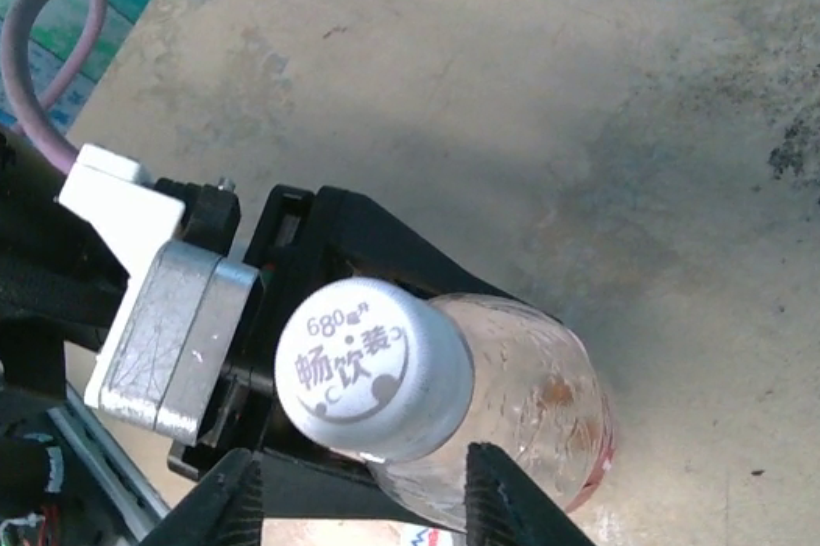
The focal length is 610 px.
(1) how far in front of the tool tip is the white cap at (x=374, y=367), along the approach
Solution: 1.3cm
